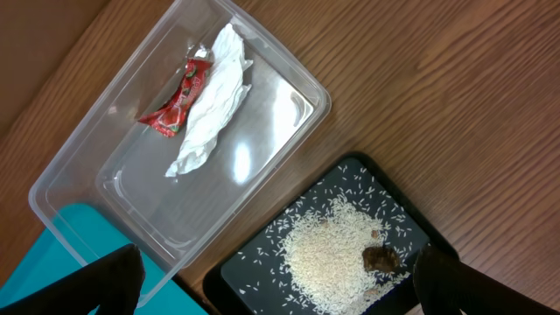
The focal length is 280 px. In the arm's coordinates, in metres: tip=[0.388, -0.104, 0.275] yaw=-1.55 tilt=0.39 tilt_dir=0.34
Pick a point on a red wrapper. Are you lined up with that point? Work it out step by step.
Red wrapper: pixel (166, 121)
Where the gripper would land: (305, 169)
Offset right in the image ≈ -0.184 m
Offset up in the image ≈ 0.063 m
Image right, in the arm's axes = (cos(yaw), sin(yaw)) = (cos(-1.55), sin(-1.55)) = (0.021, -1.000)
Image up, in the arm's axes = (-sin(yaw), cos(yaw)) = (1.000, 0.021)
Move = offset right × image right + offset up × image up = -0.184 × (0.021, -1.000) + 0.063 × (1.000, 0.021) = (0.059, 0.185) m
Target = tip + move = (0.388, -0.104) + (0.059, 0.185) = (0.447, 0.081) m
Length of the move = √(0.059² + 0.185²) = 0.194 m
Lined up (within 0.02 m)? 0.194 ≥ 0.02, so no
